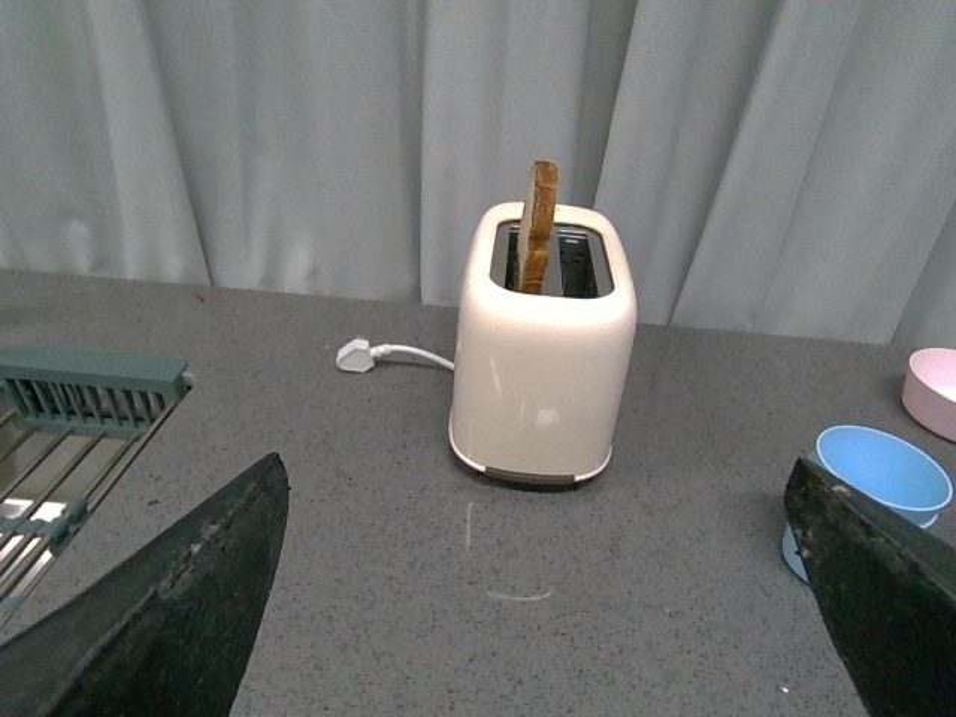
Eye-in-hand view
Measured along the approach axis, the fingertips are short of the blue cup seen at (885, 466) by ten inches.
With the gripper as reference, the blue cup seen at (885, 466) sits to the right.
